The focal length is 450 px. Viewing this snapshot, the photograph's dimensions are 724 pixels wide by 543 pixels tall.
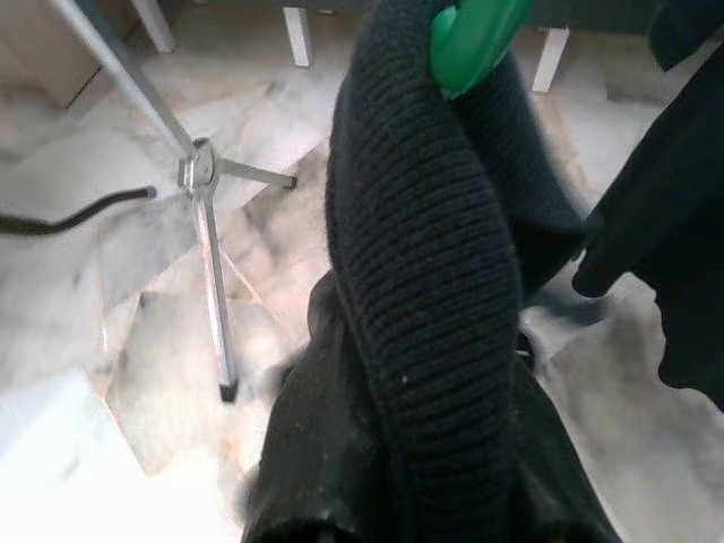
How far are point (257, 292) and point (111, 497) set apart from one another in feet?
1.248

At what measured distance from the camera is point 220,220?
2.946 ft

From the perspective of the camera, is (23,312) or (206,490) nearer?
(206,490)

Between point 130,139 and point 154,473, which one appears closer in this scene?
point 154,473

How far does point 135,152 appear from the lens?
100.9cm

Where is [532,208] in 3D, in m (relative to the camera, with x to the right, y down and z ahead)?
(0.029, -0.012, 0.076)

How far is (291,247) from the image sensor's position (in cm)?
85.4

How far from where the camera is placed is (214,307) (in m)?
0.660

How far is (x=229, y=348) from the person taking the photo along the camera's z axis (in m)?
0.698

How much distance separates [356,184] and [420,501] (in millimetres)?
42

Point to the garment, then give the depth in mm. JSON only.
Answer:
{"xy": [431, 283], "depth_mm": 56}

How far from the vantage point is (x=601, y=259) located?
1.962 ft

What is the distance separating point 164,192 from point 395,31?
3.232ft

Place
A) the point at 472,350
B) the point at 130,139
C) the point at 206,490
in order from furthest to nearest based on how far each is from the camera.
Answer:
1. the point at 130,139
2. the point at 206,490
3. the point at 472,350

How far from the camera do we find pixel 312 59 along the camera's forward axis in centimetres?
111.2

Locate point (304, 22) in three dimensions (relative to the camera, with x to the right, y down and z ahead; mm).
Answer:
(-125, -576, 1008)

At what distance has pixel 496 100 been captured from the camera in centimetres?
6.9

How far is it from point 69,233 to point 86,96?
1.404 feet
